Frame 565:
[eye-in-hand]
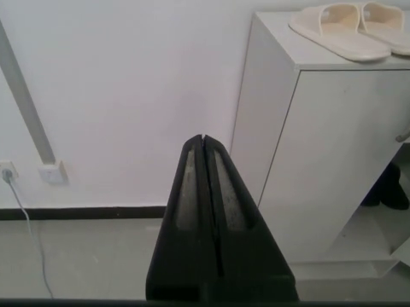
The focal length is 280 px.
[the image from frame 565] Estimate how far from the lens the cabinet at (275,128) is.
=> 0.426 m
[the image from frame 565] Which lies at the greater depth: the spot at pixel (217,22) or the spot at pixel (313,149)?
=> The spot at pixel (217,22)
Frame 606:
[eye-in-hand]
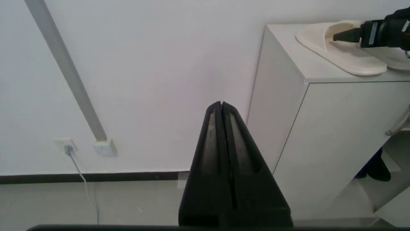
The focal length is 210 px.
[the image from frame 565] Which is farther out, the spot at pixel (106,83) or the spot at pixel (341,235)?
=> The spot at pixel (341,235)
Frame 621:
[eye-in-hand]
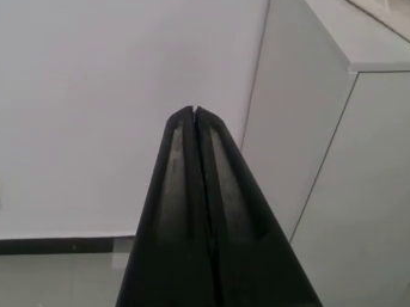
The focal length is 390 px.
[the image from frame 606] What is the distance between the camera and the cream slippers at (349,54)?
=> 0.312 m
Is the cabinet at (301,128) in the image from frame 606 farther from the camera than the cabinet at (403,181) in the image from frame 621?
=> No
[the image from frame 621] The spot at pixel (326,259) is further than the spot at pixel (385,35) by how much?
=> 0.189 m
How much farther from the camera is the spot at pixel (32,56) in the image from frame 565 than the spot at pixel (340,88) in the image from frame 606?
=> 0.209 m
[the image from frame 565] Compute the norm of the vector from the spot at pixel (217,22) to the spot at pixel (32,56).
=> 0.366 m
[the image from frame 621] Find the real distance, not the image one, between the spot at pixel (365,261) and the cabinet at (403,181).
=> 0.169 m
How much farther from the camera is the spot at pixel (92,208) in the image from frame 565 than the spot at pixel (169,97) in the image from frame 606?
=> 0.222 m
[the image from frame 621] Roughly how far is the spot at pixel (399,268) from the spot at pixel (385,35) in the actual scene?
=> 0.371 m
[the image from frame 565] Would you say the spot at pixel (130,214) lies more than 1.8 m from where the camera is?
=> No
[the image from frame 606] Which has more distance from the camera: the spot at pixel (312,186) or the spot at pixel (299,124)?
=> The spot at pixel (312,186)
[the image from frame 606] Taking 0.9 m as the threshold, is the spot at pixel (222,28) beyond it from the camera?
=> No
